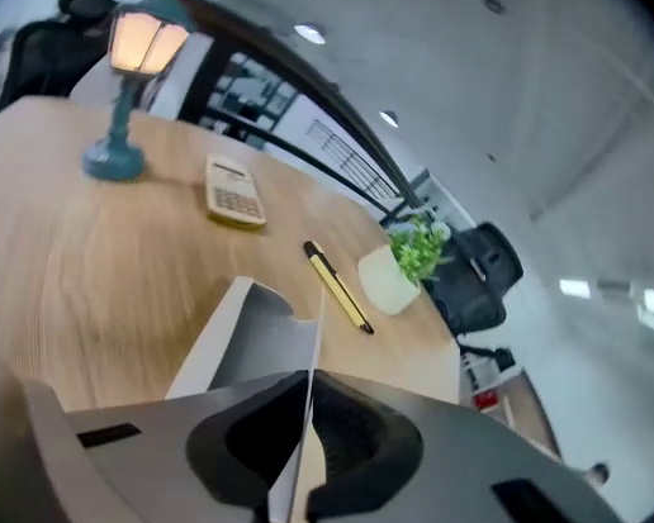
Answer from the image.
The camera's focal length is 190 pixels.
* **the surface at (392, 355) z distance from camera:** 27.4 centimetres.
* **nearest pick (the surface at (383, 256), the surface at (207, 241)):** The surface at (207, 241).
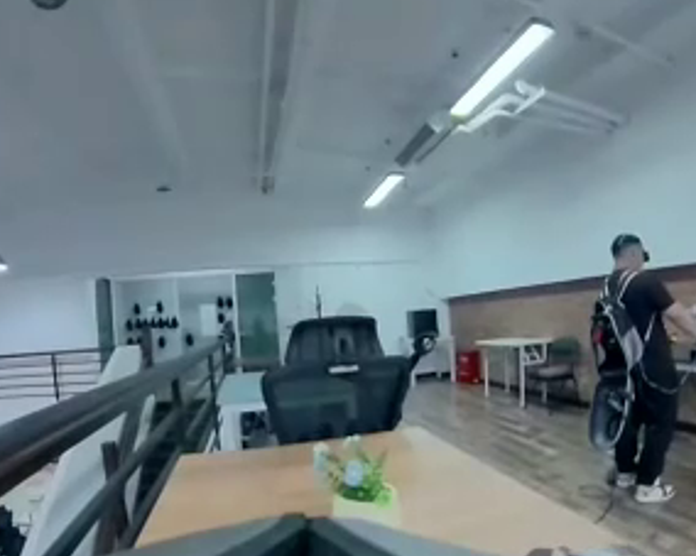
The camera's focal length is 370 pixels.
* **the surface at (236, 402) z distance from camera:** 196.5 centimetres.
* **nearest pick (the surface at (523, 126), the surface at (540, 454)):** The surface at (540, 454).
